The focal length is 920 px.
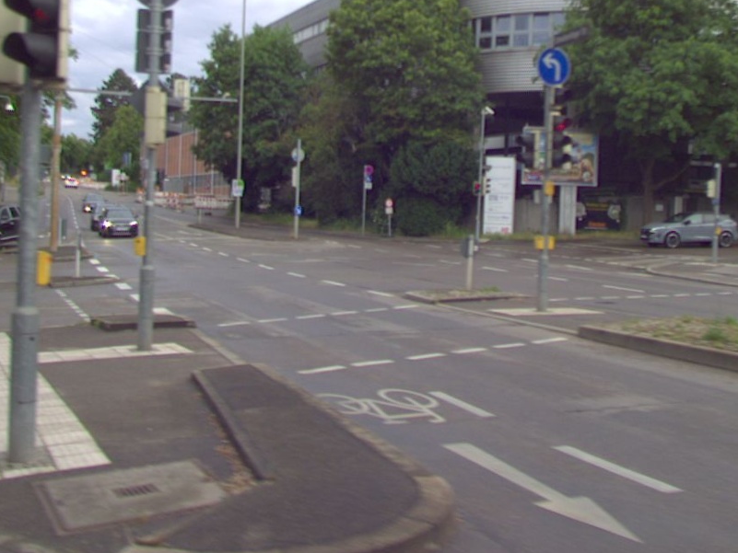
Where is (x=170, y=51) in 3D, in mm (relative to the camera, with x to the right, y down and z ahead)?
(-2172, -2406, 9932)

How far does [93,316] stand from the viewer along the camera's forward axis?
1517 cm

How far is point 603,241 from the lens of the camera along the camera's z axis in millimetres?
45089

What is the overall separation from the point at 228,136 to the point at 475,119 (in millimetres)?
30000

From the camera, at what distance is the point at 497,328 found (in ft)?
41.1

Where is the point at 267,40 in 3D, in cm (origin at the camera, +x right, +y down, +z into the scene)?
(-776, -1775, 6973)

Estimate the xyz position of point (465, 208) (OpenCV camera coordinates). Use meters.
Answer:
(5.38, -3.72, 50.88)

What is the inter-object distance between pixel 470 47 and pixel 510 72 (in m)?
2.62

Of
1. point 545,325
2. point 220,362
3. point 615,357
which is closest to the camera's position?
point 220,362

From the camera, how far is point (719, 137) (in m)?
41.9

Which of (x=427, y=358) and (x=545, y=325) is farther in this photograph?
(x=545, y=325)

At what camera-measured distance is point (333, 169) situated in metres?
58.6

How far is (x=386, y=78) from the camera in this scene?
2137 inches

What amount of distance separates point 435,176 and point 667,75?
12280 millimetres

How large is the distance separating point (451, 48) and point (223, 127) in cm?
2624

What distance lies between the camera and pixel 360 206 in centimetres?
5697

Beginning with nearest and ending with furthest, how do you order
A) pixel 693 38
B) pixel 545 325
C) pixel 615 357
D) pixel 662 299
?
pixel 615 357 → pixel 545 325 → pixel 662 299 → pixel 693 38

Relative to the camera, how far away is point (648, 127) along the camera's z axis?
41.9 m

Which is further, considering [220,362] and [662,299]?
[662,299]

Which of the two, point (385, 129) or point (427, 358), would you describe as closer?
point (427, 358)

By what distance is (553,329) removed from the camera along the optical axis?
12.1 m

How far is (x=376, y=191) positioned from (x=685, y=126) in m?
19.0

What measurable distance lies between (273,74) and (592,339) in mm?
59525
